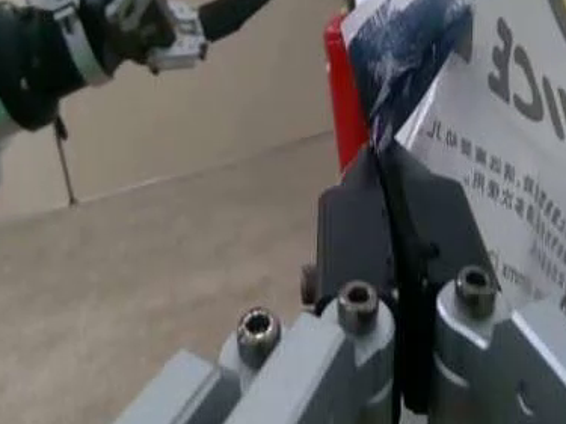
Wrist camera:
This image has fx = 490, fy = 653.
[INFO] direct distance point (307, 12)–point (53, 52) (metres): 2.00
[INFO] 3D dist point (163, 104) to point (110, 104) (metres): 0.22
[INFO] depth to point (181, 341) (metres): 1.03
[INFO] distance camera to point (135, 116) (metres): 2.21
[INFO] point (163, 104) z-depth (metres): 2.21
